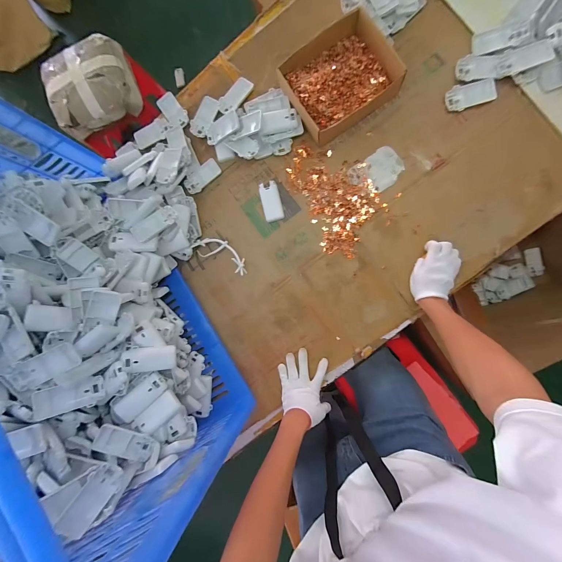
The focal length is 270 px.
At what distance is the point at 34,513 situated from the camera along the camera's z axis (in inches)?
8.00

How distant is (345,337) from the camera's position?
0.628 meters

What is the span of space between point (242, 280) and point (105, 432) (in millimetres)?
386

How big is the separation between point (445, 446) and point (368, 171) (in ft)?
1.838

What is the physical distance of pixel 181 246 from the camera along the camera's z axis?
618mm

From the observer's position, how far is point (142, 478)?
47.7 centimetres

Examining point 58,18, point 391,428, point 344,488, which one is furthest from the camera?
point 58,18

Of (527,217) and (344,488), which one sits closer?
(344,488)

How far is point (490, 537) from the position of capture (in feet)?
0.757

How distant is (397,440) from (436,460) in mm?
71

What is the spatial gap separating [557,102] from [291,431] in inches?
32.95

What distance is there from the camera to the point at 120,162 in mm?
616

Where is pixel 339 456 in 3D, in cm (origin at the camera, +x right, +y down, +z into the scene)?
(12.2, 36.6, 56.9)

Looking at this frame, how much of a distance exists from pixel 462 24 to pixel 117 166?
0.803 meters

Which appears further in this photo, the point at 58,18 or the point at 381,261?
the point at 58,18

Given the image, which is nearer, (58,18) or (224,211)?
(224,211)

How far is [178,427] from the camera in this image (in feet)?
1.737

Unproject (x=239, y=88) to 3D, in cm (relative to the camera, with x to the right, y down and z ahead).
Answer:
(-9.8, -44.8, 63.8)

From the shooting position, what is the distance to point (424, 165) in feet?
1.960

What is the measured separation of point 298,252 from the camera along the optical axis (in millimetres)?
634

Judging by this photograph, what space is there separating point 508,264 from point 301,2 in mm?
953

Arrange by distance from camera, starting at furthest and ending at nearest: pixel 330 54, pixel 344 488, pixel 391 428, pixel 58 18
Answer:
pixel 58 18 → pixel 330 54 → pixel 391 428 → pixel 344 488

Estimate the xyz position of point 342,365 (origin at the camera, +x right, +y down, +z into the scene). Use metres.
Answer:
(0.142, 0.195, 0.633)
